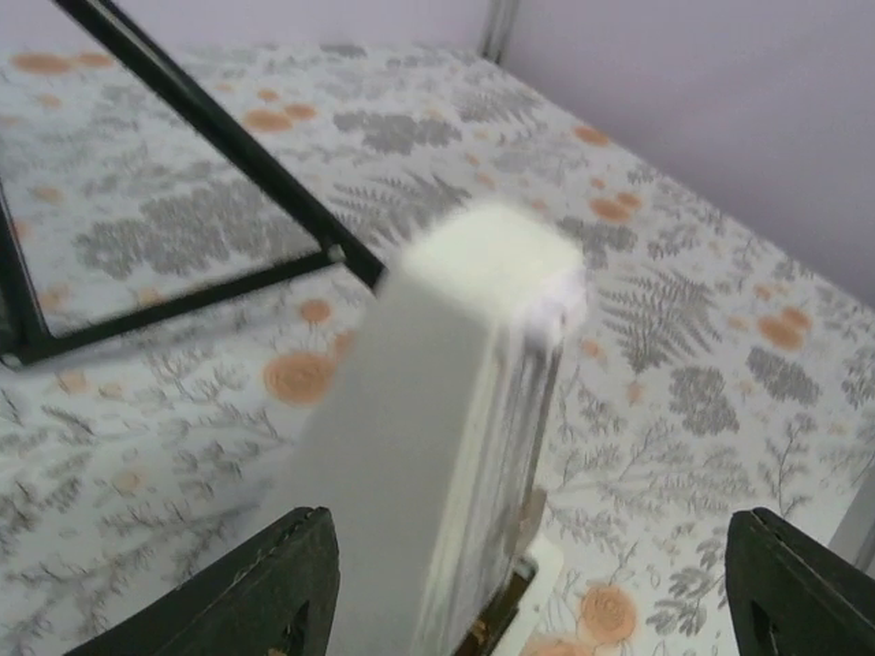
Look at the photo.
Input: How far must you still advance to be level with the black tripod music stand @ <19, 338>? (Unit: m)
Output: 0.154 meters
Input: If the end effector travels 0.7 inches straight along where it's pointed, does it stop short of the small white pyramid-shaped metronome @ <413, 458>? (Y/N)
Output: Y
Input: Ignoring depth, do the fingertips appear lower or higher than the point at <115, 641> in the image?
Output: higher
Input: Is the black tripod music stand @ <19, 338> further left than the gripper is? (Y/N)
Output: Y
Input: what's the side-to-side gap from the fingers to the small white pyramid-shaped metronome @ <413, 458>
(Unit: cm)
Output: left: 2.6 centimeters
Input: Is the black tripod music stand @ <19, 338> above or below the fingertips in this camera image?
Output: above
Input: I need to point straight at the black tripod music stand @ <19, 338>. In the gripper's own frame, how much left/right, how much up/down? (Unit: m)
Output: left: 0.223 meters / down: 0.041 meters
